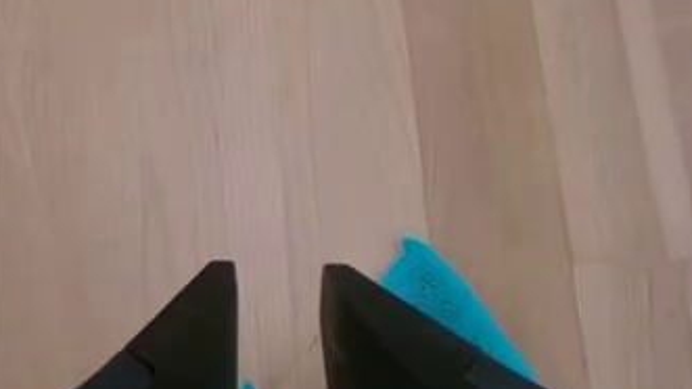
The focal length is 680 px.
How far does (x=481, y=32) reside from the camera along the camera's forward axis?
250mm

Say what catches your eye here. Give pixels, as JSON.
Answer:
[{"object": "teal towel", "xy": [452, 318]}]

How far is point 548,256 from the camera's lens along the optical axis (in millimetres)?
237

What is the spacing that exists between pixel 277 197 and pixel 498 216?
0.243 feet

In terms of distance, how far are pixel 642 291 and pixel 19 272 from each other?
0.662 ft

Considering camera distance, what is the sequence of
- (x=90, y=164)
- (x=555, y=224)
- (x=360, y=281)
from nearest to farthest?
(x=360, y=281)
(x=90, y=164)
(x=555, y=224)

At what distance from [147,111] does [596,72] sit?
0.16 m

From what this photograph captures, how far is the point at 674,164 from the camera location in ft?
0.84

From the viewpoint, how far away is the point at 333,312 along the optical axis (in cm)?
9.9

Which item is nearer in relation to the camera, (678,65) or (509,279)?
(509,279)

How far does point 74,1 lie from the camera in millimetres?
218

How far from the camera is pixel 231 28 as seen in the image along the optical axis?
0.23m

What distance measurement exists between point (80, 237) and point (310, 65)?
0.10m

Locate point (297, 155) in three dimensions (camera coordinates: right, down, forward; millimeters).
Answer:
(-17, -13, 225)

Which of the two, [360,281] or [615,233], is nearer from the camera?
[360,281]

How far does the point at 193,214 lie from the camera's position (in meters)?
0.21

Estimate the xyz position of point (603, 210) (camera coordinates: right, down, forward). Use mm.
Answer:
(84, 5, 245)

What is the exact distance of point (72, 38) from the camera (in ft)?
0.71
